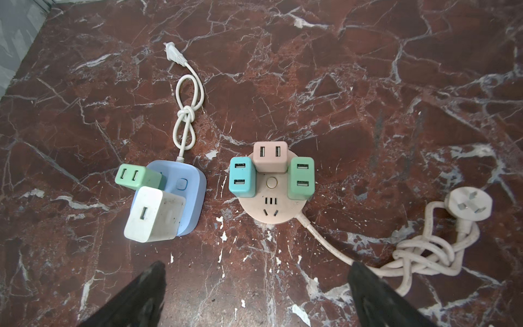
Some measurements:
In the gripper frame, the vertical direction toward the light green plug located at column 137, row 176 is down.
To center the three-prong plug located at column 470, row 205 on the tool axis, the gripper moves 248mm right and 45mm down.
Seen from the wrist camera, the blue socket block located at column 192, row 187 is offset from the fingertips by 88mm left.
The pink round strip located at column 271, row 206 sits 150mm from the gripper's fingertips.
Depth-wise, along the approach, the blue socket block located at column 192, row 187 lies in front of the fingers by 164mm.
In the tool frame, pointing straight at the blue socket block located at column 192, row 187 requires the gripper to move down.
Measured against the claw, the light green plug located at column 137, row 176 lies left.
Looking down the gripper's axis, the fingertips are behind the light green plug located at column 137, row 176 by 142mm.
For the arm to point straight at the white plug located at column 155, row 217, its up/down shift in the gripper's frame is 52mm down.
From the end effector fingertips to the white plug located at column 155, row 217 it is 154mm.
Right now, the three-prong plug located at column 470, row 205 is 272mm from the gripper tips.
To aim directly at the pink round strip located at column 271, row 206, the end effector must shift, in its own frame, down.
